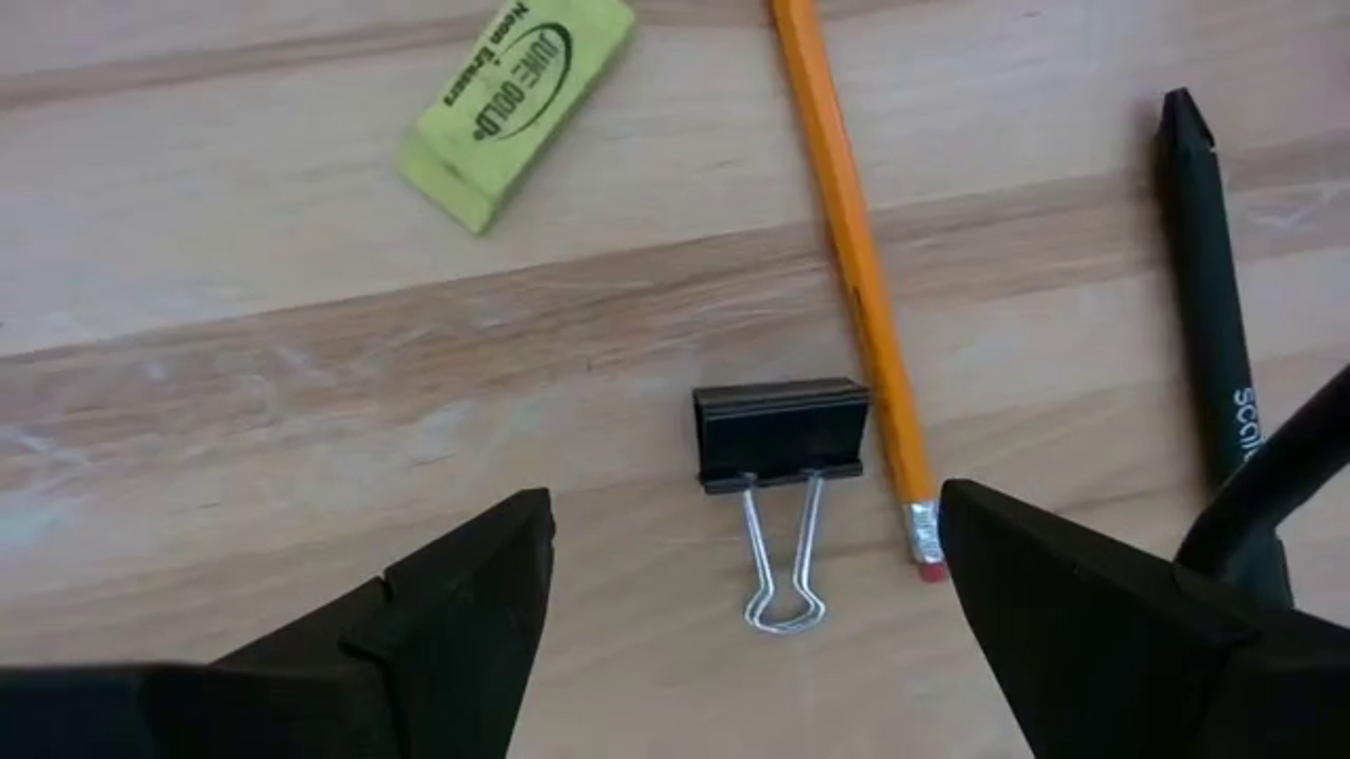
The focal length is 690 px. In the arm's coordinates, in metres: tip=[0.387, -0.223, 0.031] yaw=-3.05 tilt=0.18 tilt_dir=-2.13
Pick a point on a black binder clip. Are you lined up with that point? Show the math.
Black binder clip: pixel (781, 441)
Where the gripper would land: (722, 467)
Gap right in the picture ≈ 0.011 m
Gap up in the picture ≈ 0.005 m
Picture right, in the arm's axes = (cos(yaw), sin(yaw)) = (cos(-3.05), sin(-3.05)) = (-0.996, -0.091)
Picture up, in the arm's axes = (-sin(yaw), cos(yaw)) = (0.091, -0.996)
Move = gap right × picture right + gap up × picture up = 0.011 × (-0.996, -0.091) + 0.005 × (0.091, -0.996) = (-0.011, -0.006) m
New position = tip + move = (0.387, -0.223) + (-0.011, -0.006) = (0.376, -0.229) m
Distance to move = √((-0.011)² + (-0.006)²) = 0.013 m
Lined up (within 0.02 m)? 0.013 < 0.02, so yes
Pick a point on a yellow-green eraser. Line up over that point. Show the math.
Yellow-green eraser: pixel (517, 110)
Where the gripper would land: (722, 467)
Gap right in the picture ≈ -0.036 m
Gap up in the picture ≈ 0.065 m
Picture right, in the arm's axes = (cos(yaw), sin(yaw)) = (cos(-3.05), sin(-3.05)) = (-0.996, -0.091)
Picture up, in the arm's axes = (-sin(yaw), cos(yaw)) = (0.091, -0.996)
Move = gap right × picture right + gap up × picture up = -0.036 × (-0.996, -0.091) + 0.065 × (0.091, -0.996) = (0.042, -0.061) m
New position = tip + move = (0.387, -0.223) + (0.042, -0.061) = (0.429, -0.284) m
Distance to move = √(0.042² + (-0.061)²) = 0.074 m
Lined up before moving (within 0.02 m)? 0.074 ≥ 0.02, so no
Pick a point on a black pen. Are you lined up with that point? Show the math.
Black pen: pixel (1203, 277)
Where the gripper would land: (722, 467)
Gap right in the picture ≈ 0.100 m
Gap up in the picture ≈ 0.035 m
Picture right, in the arm's axes = (cos(yaw), sin(yaw)) = (cos(-3.05), sin(-3.05)) = (-0.996, -0.091)
Picture up, in the arm's axes = (-sin(yaw), cos(yaw)) = (0.091, -0.996)
Move = gap right × picture right + gap up × picture up = 0.100 × (-0.996, -0.091) + 0.035 × (0.091, -0.996) = (-0.096, -0.044) m
New position = tip + move = (0.387, -0.223) + (-0.096, -0.044) = (0.291, -0.267) m
Distance to move = √((-0.096)² + (-0.044)²) = 0.106 m
Lined up (within 0.02 m)? 0.106 ≥ 0.02, so no
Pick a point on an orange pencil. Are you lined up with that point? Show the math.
Orange pencil: pixel (855, 254)
Where the gripper would land: (722, 467)
Gap right in the picture ≈ 0.026 m
Gap up in the picture ≈ 0.039 m
Picture right, in the arm's axes = (cos(yaw), sin(yaw)) = (cos(-3.05), sin(-3.05)) = (-0.996, -0.091)
Picture up, in the arm's axes = (-sin(yaw), cos(yaw)) = (0.091, -0.996)
Move = gap right × picture right + gap up × picture up = 0.026 × (-0.996, -0.091) + 0.039 × (0.091, -0.996) = (-0.022, -0.041) m
New position = tip + move = (0.387, -0.223) + (-0.022, -0.041) = (0.365, -0.264) m
Distance to move = √((-0.022)² + (-0.041)²) = 0.047 m
Lined up (within 0.02 m)? 0.047 ≥ 0.02, so no
